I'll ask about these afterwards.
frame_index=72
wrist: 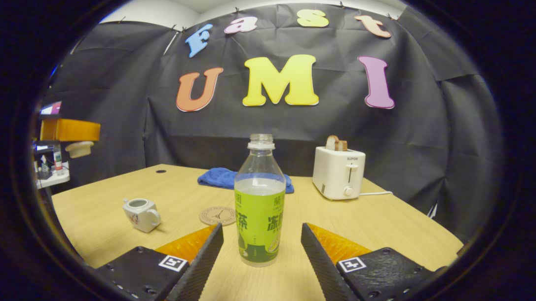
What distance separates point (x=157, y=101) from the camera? Roughly 927 mm
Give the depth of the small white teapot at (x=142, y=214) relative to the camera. Roughly 201 mm
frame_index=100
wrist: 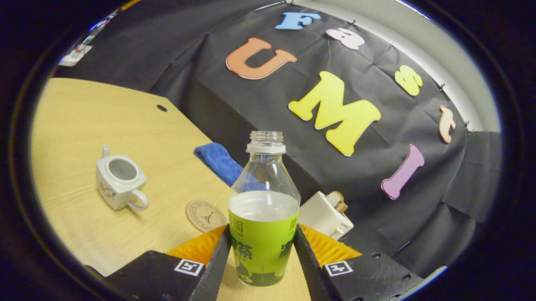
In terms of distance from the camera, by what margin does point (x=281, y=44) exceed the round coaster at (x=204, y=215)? Roughly 453 mm
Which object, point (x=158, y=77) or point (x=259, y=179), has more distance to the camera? Point (x=158, y=77)
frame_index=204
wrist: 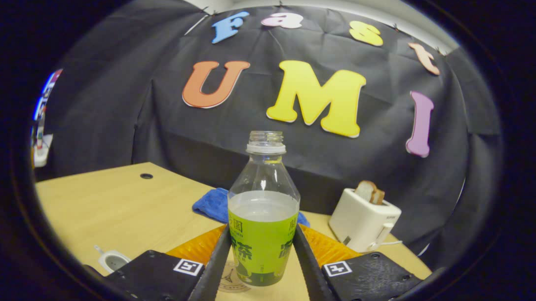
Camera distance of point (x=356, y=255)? Roughly 67 mm
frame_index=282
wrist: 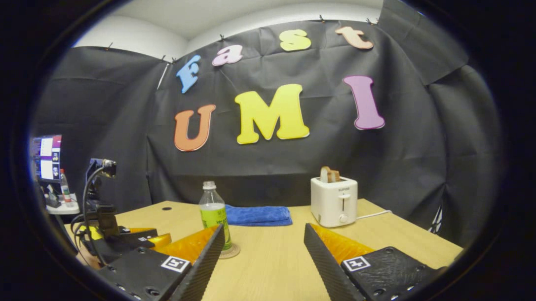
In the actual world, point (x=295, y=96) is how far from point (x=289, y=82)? Roughly 112 mm
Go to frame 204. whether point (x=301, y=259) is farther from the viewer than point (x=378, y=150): No
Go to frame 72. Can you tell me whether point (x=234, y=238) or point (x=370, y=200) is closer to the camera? Point (x=234, y=238)
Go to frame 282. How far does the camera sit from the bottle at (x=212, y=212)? Roughly 303 mm
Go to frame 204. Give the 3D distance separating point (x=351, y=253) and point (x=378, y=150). Roughly 533 mm
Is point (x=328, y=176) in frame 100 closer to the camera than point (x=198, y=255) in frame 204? No
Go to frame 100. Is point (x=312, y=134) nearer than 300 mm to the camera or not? No
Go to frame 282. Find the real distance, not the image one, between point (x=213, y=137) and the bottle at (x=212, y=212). Roughly 630 mm
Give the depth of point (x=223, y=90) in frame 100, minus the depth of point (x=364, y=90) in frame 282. 170 mm
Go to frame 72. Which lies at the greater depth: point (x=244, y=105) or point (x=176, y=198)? Point (x=244, y=105)
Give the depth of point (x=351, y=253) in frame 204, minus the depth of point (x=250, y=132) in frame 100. -617 mm
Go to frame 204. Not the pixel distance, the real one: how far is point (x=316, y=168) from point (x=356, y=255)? Roughly 483 mm
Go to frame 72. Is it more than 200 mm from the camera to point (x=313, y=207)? Yes
